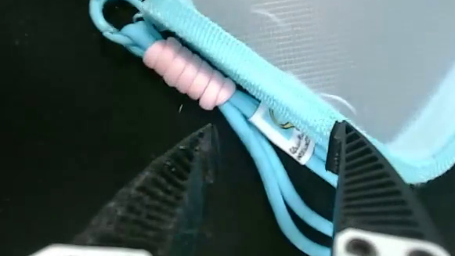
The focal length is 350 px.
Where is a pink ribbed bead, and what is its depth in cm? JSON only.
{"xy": [189, 73], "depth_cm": 13.5}
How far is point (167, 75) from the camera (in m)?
0.14
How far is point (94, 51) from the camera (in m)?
0.14
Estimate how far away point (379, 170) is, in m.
0.10
